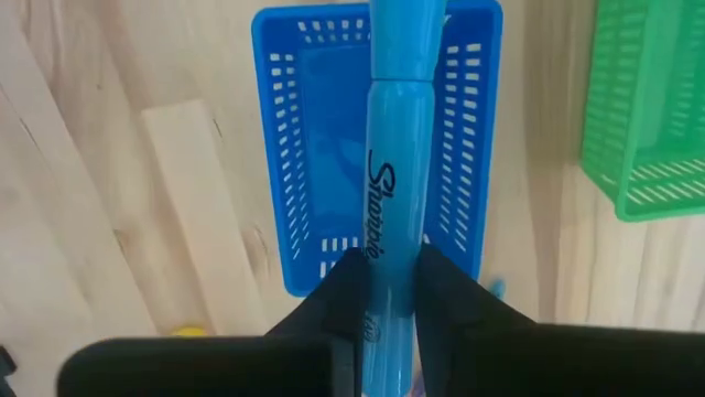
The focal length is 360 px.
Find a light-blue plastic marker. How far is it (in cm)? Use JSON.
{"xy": [404, 20], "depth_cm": 7.4}
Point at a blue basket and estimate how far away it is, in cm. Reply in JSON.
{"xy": [310, 39], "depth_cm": 19.7}
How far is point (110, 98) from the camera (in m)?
0.227
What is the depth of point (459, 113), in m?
0.203
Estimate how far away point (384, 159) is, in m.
0.082
